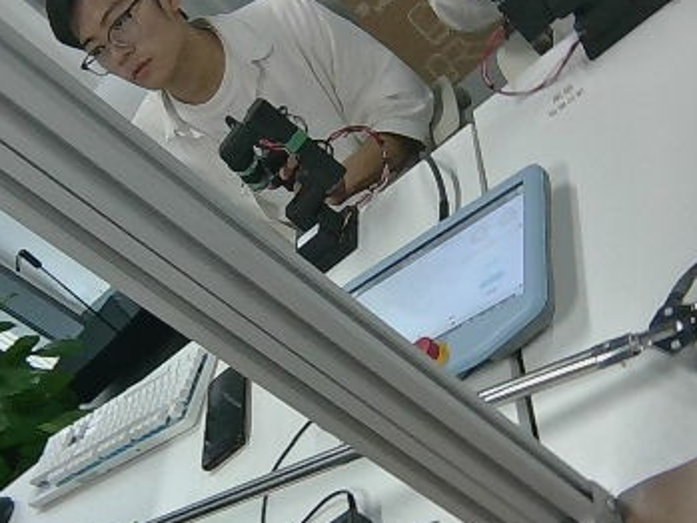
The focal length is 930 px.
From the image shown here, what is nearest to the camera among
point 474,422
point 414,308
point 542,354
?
point 474,422

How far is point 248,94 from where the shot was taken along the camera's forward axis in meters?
1.515

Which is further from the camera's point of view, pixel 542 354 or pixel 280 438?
pixel 280 438

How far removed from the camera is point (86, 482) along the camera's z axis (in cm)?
139.0

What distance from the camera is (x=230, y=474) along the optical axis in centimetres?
108.2

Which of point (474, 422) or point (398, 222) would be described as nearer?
point (474, 422)

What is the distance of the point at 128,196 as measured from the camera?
1.322ft

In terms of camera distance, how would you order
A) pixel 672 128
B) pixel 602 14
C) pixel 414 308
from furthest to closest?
pixel 602 14 > pixel 414 308 > pixel 672 128

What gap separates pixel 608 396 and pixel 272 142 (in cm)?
58.7

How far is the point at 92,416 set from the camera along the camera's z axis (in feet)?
4.826

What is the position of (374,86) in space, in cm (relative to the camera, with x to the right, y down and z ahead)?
(4.1, -28.1, 150.1)

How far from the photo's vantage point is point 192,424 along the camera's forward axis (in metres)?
1.232

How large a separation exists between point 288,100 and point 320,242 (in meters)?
0.397

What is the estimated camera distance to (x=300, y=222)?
47.72 inches

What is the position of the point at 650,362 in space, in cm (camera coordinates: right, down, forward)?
(23.2, 7.8, 72.0)

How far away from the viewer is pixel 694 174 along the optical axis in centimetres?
81.2

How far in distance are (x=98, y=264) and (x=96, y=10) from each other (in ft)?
3.410

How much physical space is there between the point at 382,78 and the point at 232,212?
1.112 m

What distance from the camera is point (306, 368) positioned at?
46.1 centimetres

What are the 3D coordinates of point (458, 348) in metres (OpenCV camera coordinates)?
(0.100, 0.080, 0.852)

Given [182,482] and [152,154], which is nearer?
[152,154]

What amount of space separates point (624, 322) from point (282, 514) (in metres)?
0.412

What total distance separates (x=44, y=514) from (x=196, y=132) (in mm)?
663
